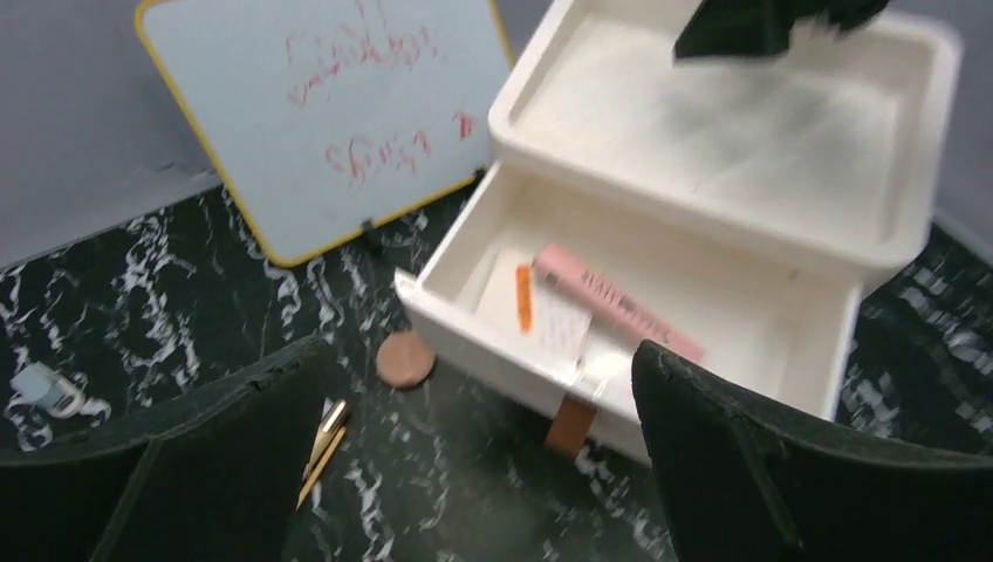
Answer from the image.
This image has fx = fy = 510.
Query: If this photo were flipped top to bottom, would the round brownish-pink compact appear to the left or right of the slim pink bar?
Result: left
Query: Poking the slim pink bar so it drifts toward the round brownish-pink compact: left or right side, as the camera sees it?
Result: right
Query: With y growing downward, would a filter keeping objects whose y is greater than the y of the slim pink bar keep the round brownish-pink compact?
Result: yes
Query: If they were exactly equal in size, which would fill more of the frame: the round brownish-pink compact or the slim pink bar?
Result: the slim pink bar
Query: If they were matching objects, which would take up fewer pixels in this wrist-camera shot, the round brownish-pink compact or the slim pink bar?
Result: the round brownish-pink compact
